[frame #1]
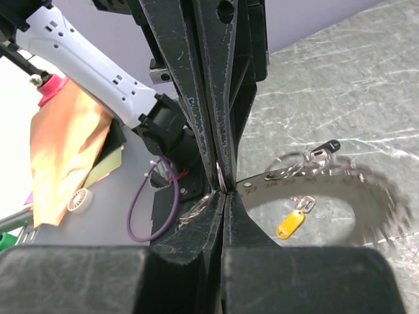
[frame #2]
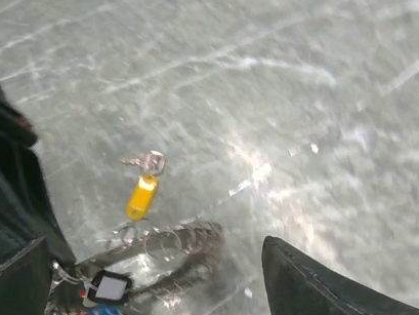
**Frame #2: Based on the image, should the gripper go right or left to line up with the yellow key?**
Left.

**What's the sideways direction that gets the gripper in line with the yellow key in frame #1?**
Right.

